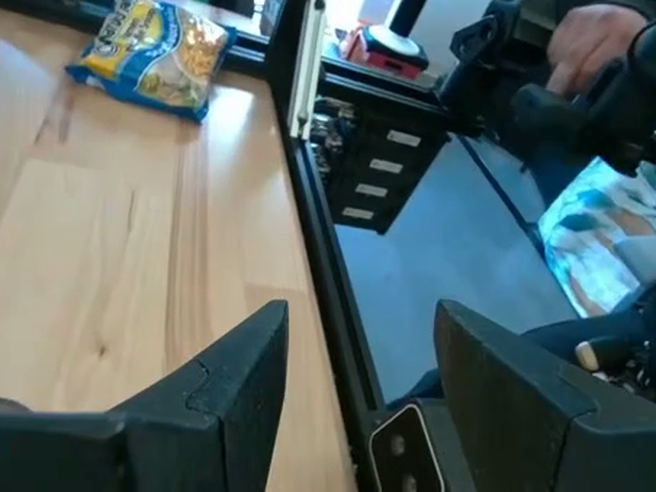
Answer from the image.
Q: How far is the packet from the end effector fingertips? Tell me briefly.
A: roughly 36.4 centimeters
